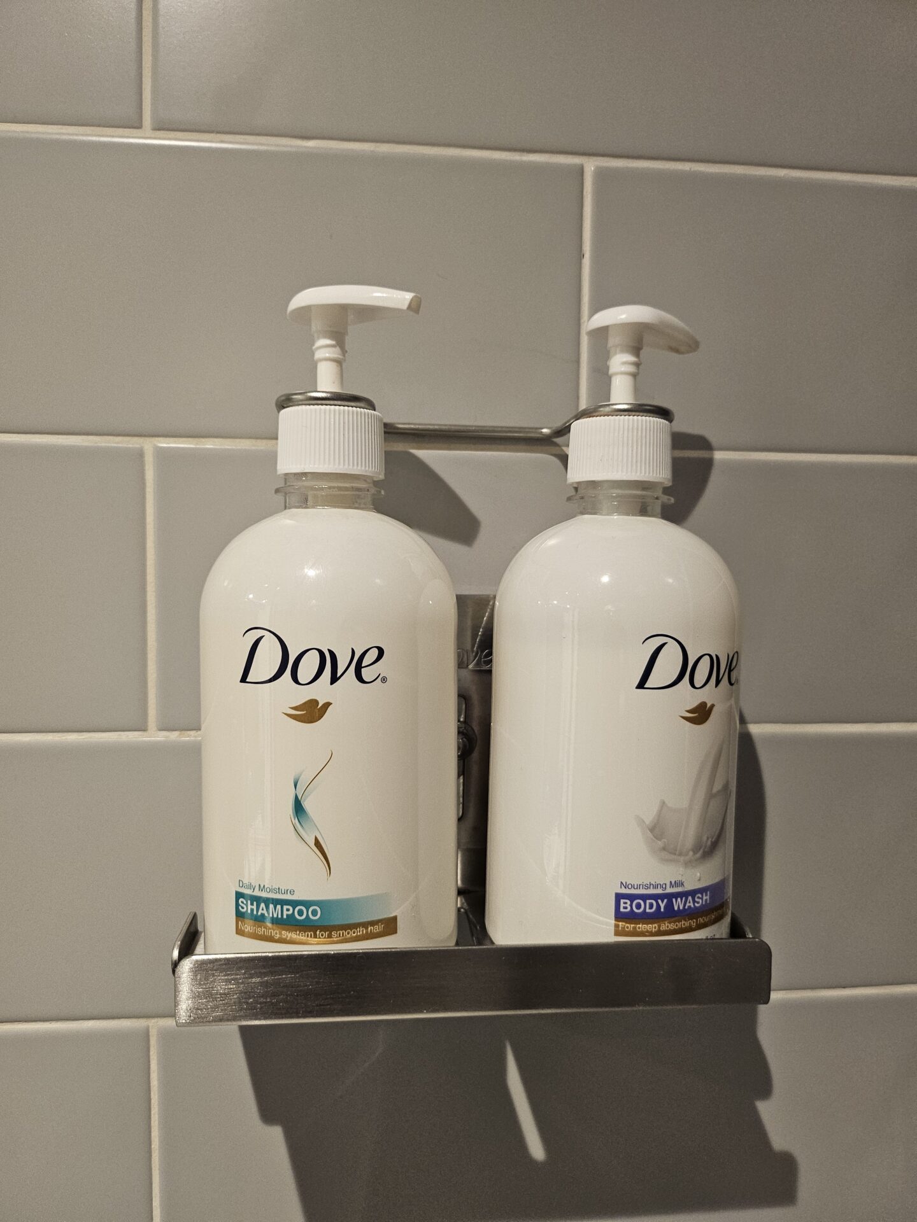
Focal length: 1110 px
the pump nozzle at (342, 317) width:
33 millimetres.
length (the pump dispenser at (328, 690)):
197 millimetres.
Euclidean the pump dispenser at (328, 690)–the pump nozzle at (342, 317):
121 millimetres.
estimated width of the wall-mounted metal holder at (476, 951):
172 millimetres.
depth of the pump dispenser at (328, 690):
324 millimetres.
the pump dispenser at (328, 690) grip opening:
74 millimetres.
